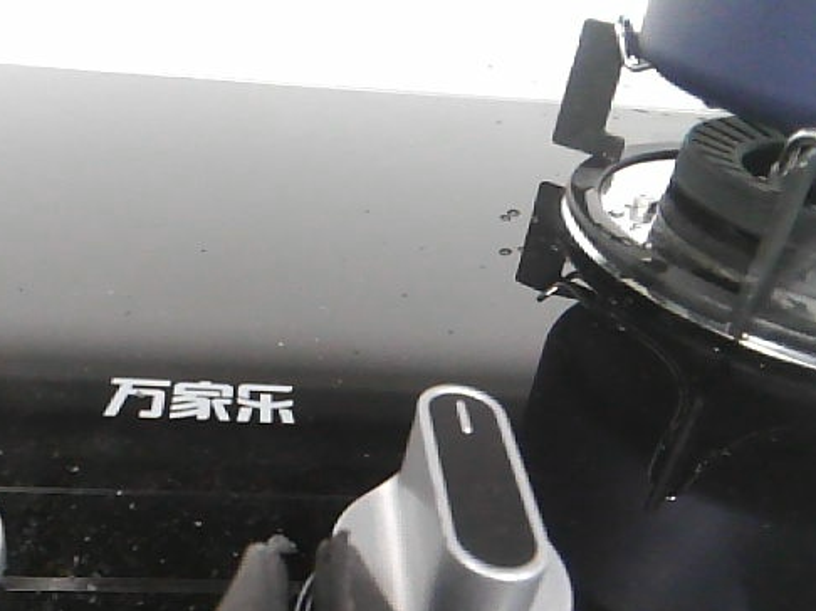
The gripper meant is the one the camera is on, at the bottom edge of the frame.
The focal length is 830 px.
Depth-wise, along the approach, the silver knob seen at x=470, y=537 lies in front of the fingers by 0.008m.
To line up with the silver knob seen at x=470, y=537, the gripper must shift right.
